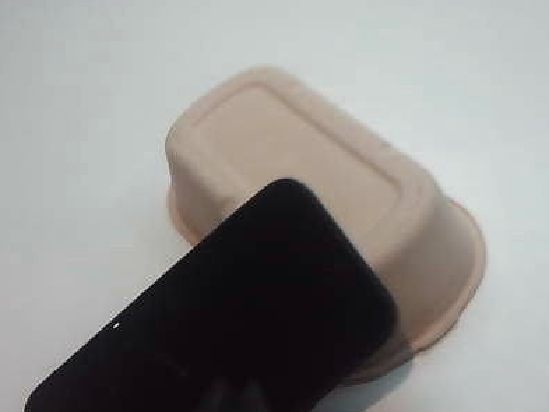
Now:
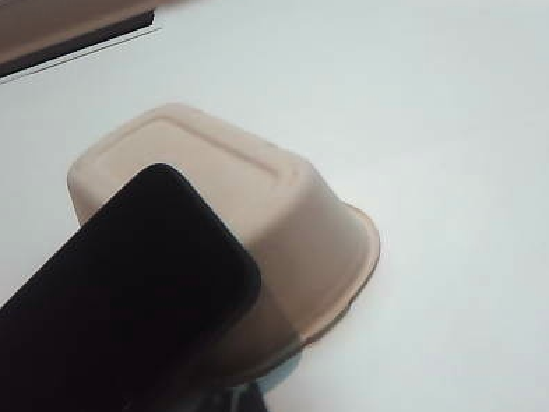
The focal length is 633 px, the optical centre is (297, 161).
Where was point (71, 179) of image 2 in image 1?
[171, 149]
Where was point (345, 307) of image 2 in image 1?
[455, 319]
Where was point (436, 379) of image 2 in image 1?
[548, 408]
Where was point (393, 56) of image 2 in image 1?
[487, 9]
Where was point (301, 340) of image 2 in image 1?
[412, 347]
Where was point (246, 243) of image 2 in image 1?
[375, 269]
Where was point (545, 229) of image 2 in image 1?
out of view
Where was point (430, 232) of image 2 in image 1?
[537, 243]
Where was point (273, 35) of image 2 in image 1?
out of view
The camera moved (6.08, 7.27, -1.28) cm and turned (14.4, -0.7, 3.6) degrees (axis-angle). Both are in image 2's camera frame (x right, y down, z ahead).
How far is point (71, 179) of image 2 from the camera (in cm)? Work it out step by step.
Same point in image 1: (171, 149)
Lens distortion: small
With the camera's turn undone = (171, 149) rotated by (-14.4, 0.7, -3.6) degrees = (180, 319)
Parallax in y = 319 - 179 = 140 px
Pixels from centre = 319 - 161 = 158 px
Depth = (focal length * move down - pixels from centre * move ahead) / parallax = (633 * 7.27 - 158 * (-1.28)) / 140 = (4601.91 - (-202.24)) / 140 = 4804.15 / 140 = 34.3 cm
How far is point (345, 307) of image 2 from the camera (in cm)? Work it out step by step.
Same point in image 1: (455, 319)
Lens distortion: small
With the camera's turn undone = (455, 319) rotated by (-14.4, 0.7, -3.6) degrees = (496, 492)
Parallax in y = 492 - 307 = 185 px
Pixels from centre = 492 - 161 = 331 px
Depth = (focal length * move down - pixels from centre * move ahead) / parallax = (633 * 7.27 - 331 * (-1.28)) / 185 = (4601.91 - (-423.68)) / 185 = 5025.59 / 185 = 27.2 cm
